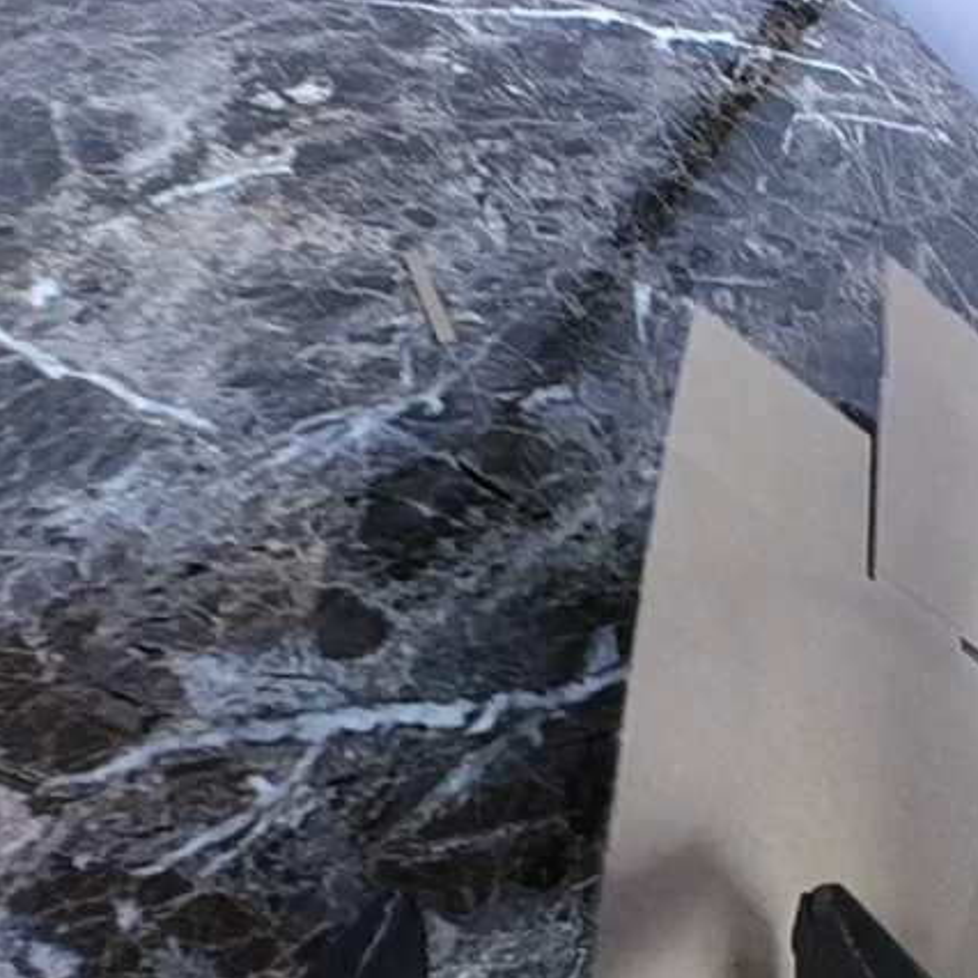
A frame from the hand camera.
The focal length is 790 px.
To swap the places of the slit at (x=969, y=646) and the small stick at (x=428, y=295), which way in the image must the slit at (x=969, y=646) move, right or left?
left
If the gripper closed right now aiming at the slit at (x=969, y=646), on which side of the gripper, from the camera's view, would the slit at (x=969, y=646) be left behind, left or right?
right
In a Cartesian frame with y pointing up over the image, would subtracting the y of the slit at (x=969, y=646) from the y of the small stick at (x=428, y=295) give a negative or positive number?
positive
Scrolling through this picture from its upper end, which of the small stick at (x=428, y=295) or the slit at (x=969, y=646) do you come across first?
the small stick
